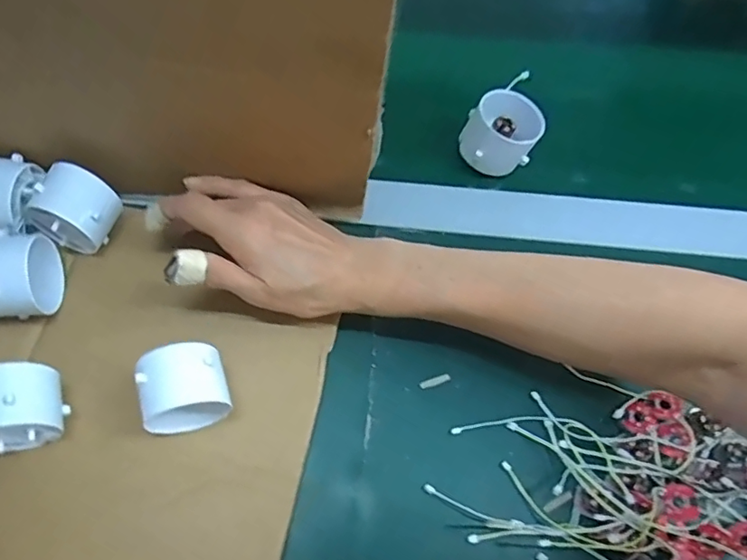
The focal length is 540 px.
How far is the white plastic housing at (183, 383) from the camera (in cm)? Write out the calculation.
Opposite edges: (137, 396), (226, 379)
Real span ≈ 5.2 cm
Span in pixels = √((226 - 137)² + (396 - 379)²) = 91 px
Distance = focal length · real span / span in pixels = 540 · 5.2 / 91 = 30.9 cm
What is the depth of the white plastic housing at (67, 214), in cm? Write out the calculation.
Opposite edges: (34, 187), (108, 237)
Real span ≈ 5.9 cm
Span in pixels = √((108 - 34)² + (237 - 187)²) = 89 px
Distance = focal length · real span / span in pixels = 540 · 5.9 / 89 = 35.8 cm
